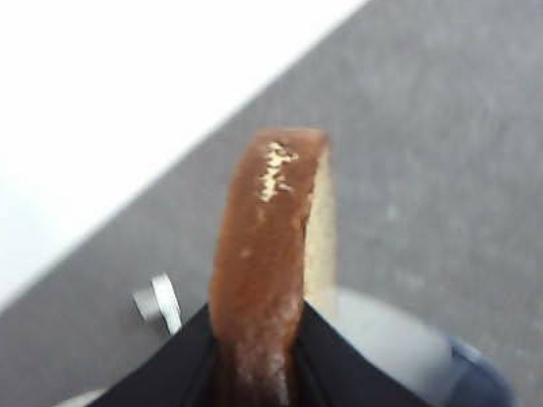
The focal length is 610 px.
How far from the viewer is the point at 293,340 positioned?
10.5 cm

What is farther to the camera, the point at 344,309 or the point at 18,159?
the point at 18,159

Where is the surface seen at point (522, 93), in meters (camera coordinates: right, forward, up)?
(0.300, 0.741, 0.132)

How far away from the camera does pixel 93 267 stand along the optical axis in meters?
0.672

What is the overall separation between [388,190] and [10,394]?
43.0 centimetres

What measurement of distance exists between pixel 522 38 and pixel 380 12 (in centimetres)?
21.7

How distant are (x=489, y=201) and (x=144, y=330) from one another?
14.54 inches

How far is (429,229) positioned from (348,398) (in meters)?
0.554

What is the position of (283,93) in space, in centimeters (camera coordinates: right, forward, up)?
(1.7, 83.8, 15.2)

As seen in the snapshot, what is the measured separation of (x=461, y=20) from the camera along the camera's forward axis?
0.876 m

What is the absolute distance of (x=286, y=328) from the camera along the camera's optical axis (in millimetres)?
101

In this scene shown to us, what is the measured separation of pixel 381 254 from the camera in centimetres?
61.1

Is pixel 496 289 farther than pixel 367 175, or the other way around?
pixel 367 175

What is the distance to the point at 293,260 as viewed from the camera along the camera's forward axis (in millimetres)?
101

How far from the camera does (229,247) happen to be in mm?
104

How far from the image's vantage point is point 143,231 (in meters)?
0.698

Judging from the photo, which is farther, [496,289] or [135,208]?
[135,208]

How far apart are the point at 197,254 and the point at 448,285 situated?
0.258 meters

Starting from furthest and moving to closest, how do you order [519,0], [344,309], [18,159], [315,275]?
[519,0] > [18,159] > [344,309] > [315,275]

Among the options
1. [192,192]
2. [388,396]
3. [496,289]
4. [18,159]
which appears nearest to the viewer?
[388,396]

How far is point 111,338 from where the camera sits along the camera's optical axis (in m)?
0.599

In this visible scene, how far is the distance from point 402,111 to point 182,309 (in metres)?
0.367

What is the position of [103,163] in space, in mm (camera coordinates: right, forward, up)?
(-194, 700, 46)
